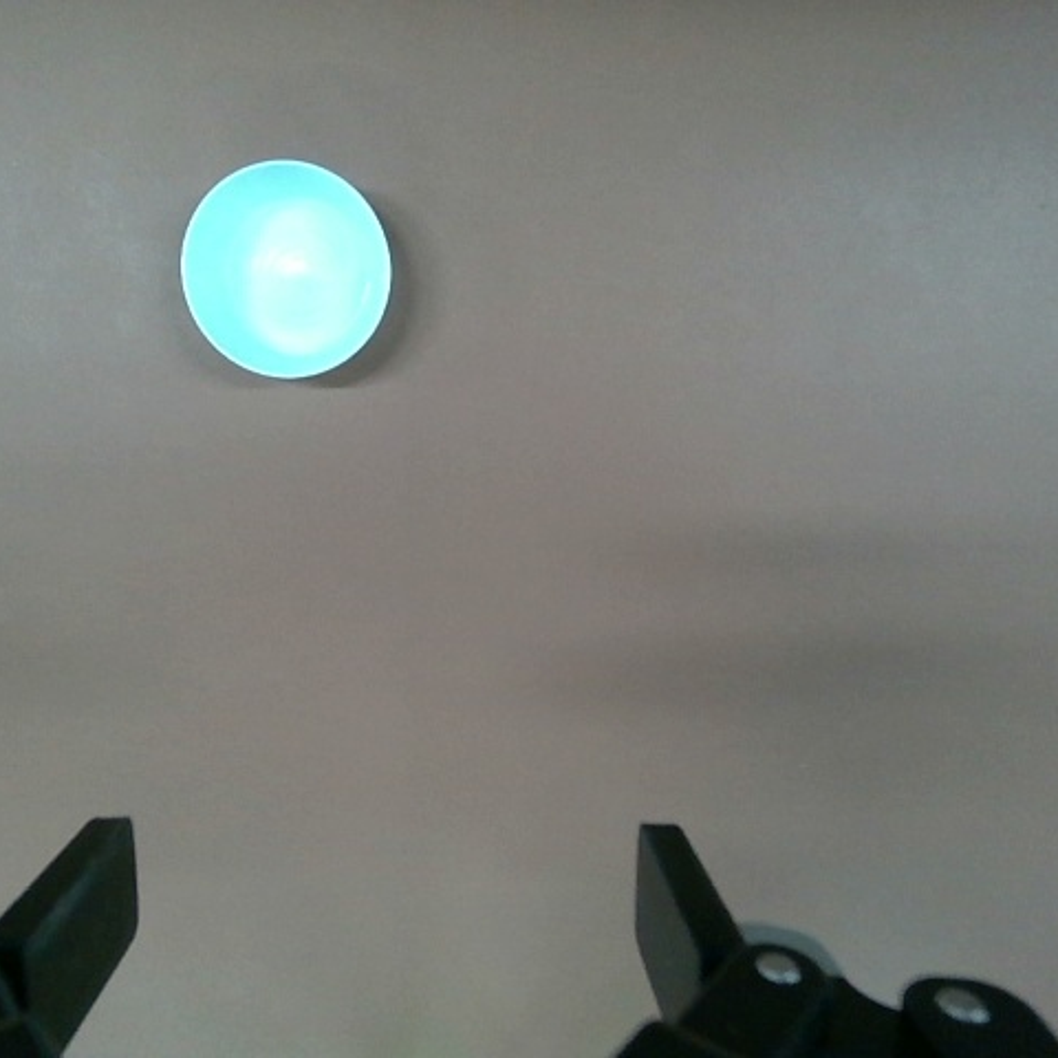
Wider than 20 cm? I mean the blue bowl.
no
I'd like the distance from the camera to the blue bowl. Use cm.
51.9 cm
